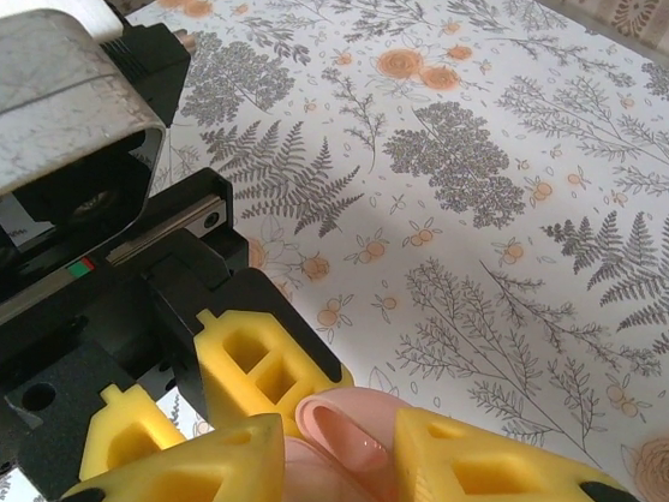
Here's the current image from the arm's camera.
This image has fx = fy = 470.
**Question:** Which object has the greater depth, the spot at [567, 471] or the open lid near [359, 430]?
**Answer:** Of the spot at [567, 471] and the open lid near [359, 430], the one sitting further away is the open lid near [359, 430].

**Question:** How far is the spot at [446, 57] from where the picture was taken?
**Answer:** The spot at [446, 57] is at a depth of 43.1 centimeters.

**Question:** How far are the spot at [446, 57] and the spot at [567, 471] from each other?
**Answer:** Measured in 3D, the distance from the spot at [446, 57] to the spot at [567, 471] is 42.7 centimeters.

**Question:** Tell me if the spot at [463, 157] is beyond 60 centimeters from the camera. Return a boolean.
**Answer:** false

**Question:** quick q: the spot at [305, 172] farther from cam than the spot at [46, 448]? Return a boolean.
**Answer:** true

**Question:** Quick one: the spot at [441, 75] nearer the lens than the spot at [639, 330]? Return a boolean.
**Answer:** false

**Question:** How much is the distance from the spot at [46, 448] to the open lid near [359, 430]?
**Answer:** A string stretched from the spot at [46, 448] to the open lid near [359, 430] would measure 6.3 centimeters.

